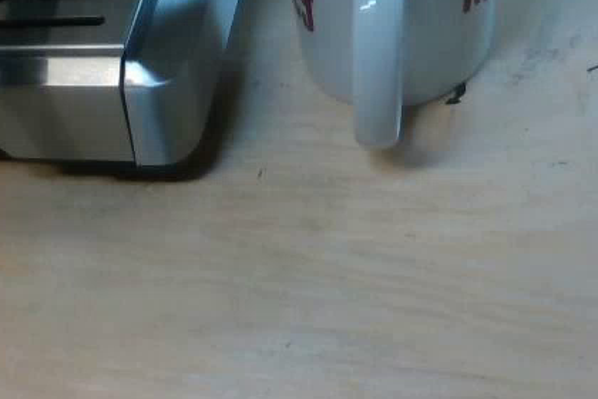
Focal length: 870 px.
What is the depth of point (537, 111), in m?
0.348
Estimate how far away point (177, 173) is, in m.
0.370
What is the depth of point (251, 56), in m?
0.397
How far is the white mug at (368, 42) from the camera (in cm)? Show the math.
Actual size: about 7.7 cm
Opposite edges: (302, 42), (491, 42)
Apparent size = 491 - 302 = 189 px
Depth = focal length * actual size / apparent size = 870 * 7.7 / 189 = 35.4 cm
